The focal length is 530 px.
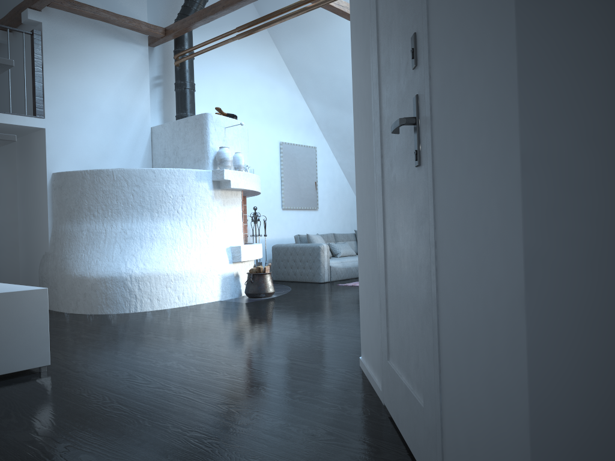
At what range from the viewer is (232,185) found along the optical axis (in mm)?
6560

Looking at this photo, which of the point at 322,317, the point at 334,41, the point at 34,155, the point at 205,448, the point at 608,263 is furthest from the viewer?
the point at 334,41

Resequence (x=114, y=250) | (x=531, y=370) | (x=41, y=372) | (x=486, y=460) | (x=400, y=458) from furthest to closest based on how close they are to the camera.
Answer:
1. (x=114, y=250)
2. (x=41, y=372)
3. (x=400, y=458)
4. (x=486, y=460)
5. (x=531, y=370)

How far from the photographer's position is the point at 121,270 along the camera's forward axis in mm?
5664

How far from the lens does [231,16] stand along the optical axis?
867 centimetres

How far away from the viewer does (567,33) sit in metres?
0.87

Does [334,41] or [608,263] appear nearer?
[608,263]

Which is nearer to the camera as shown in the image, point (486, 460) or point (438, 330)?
point (486, 460)

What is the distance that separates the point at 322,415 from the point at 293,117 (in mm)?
7970

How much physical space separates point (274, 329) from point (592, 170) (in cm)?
372

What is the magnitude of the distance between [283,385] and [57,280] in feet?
13.6

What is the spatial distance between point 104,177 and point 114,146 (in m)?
0.99

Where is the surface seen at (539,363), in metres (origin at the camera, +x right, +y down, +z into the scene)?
(0.40, 0.23, 0.91)

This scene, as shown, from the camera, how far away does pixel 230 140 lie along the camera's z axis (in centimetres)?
685

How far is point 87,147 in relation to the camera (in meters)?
6.62

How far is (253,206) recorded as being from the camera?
8.93 m

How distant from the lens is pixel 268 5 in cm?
891

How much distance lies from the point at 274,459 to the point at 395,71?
4.79ft

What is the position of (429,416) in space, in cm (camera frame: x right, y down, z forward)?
(37, 56, 160)

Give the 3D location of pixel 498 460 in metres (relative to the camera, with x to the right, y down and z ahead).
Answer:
(0.38, 0.46, 1.07)

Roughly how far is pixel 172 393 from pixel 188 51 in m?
5.49

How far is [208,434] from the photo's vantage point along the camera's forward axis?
213 cm
